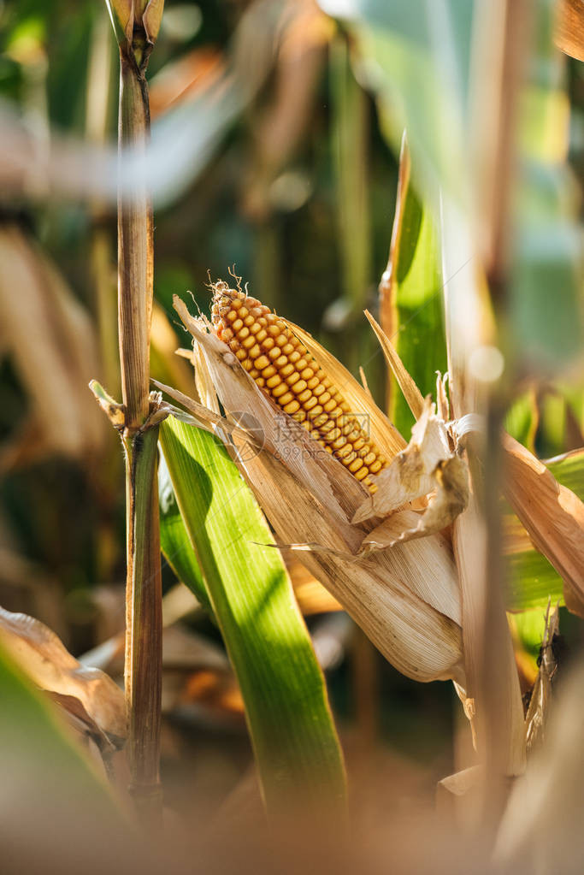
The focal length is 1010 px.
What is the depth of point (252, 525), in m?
0.492
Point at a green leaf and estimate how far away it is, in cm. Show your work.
Location: (258, 623)
Edges: (170, 417), (327, 816)
Apparent size = sqrt((327 - 170)^2 + (816 - 417)^2) = 429 px
True size: about 21.4 cm
Distance = focal length * true size / apparent size = 1010 * 21.4 / 429 = 50.4 cm
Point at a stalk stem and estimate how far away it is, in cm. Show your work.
Location: (143, 451)
Edges: (137, 34), (149, 824)
Apparent size = sqrt((149 - 137)^2 + (824 - 34)^2) = 790 px
True size: about 35.3 cm
Distance = focal length * true size / apparent size = 1010 * 35.3 / 790 = 45.1 cm
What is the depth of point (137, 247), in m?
0.431
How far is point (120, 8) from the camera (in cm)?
41.2
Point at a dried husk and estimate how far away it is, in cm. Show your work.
Location: (327, 508)
Edges: (176, 298), (462, 684)
Apparent size = sqrt((462 - 176)^2 + (684 - 298)^2) = 480 px
True size: about 22.4 cm
Distance = focal length * true size / apparent size = 1010 * 22.4 / 480 = 47.1 cm
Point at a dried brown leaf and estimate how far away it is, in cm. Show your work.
Location: (421, 480)
Edges: (388, 544), (444, 423)
Apparent size = sqrt((444 - 388)^2 + (544 - 423)^2) = 133 px
True size: about 5.8 cm
Distance = focal length * true size / apparent size = 1010 * 5.8 / 133 = 44.0 cm
